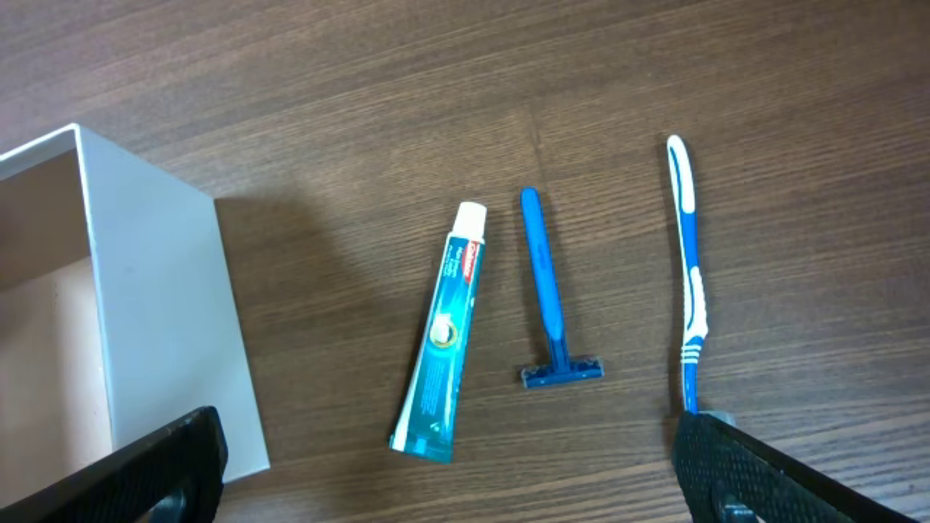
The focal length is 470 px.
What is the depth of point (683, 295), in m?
0.259
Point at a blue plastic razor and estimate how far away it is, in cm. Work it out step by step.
Location: (567, 369)
Edges: (531, 188), (564, 383)
Size in pixels = √((564 − 531)² + (383 − 188)²) = 198 px
True size ≈ 11.1 cm
Distance = focal length × true size ÷ size in pixels = 470 × 11.1 ÷ 198 = 26.3 cm
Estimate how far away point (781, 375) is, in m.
0.241
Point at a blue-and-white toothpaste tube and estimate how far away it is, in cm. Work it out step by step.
Location: (422, 438)
Edges: (419, 457), (458, 210)
Size in pixels = √((458 − 419)² + (457 − 210)²) = 250 px
True size ≈ 13.9 cm
Distance = focal length × true size ÷ size in pixels = 470 × 13.9 ÷ 250 = 26.1 cm
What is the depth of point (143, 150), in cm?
34.9
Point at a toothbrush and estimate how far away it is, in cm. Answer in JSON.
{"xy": [679, 166], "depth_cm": 26.6}
